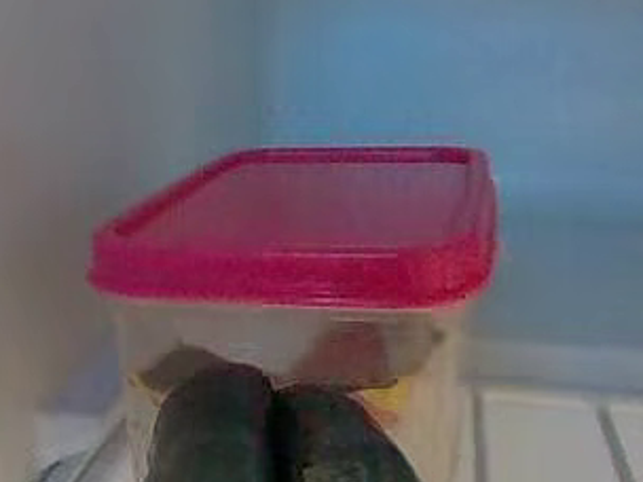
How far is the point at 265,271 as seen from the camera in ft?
0.358

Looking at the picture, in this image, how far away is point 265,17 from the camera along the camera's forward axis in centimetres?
33.0

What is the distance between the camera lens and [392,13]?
33.2cm

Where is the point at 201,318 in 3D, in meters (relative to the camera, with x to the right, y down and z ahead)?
(-0.016, 0.010, 0.111)

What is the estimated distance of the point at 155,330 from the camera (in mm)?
114

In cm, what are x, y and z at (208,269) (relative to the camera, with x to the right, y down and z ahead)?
(-1.5, 0.4, 11.2)

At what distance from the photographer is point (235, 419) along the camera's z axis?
0.079 meters

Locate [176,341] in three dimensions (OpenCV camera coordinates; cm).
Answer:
(-1.9, 1.3, 11.2)

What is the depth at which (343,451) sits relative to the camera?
7.3 cm

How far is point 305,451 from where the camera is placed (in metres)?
0.074

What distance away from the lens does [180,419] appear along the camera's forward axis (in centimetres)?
7.9

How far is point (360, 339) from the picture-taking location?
0.106 meters
